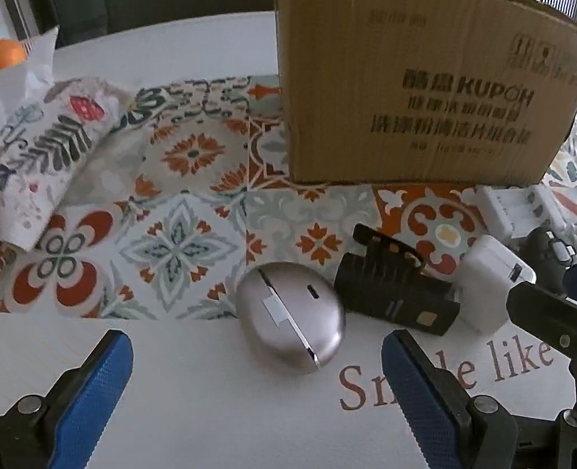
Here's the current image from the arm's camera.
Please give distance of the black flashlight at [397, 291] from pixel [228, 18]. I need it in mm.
~571 millimetres.
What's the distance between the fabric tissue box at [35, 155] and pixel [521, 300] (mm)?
~317 millimetres.
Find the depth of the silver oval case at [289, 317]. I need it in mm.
~160 millimetres.
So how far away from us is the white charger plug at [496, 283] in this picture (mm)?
~155 millimetres.
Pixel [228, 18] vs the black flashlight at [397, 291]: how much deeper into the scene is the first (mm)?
~359 millimetres.
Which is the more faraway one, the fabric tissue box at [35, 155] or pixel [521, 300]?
The fabric tissue box at [35, 155].
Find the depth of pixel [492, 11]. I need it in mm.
~141 millimetres.
